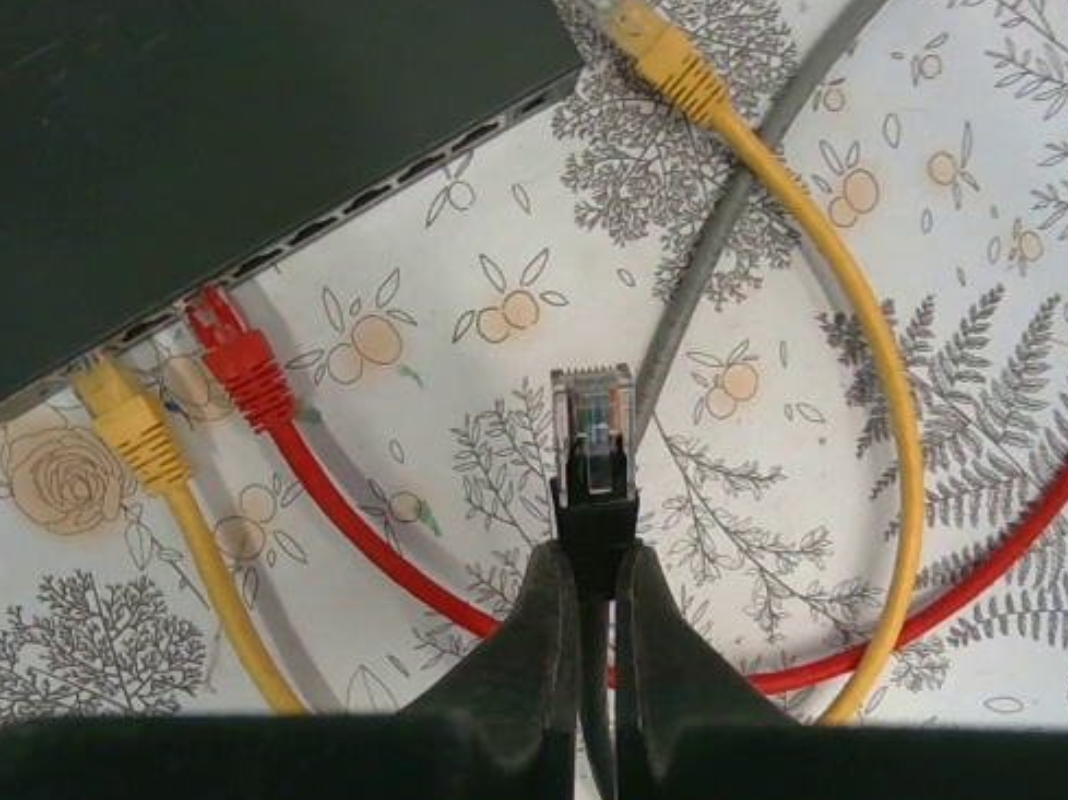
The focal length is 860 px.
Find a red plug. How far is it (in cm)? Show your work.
Position in the image: (239, 353)
Edge pixels: (196, 296), (287, 422)
Size in pixels = √((287 - 196)² + (422 - 296)²) = 155 px
Real size ≈ 3.4 cm
Distance from the camera = focal length · real size / size in pixels = 860 · 3.4 / 155 = 18.9 cm
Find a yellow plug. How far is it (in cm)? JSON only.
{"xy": [660, 46], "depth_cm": 20.0}
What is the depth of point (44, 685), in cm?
21.4
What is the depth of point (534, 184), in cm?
21.5
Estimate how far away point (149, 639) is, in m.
0.217
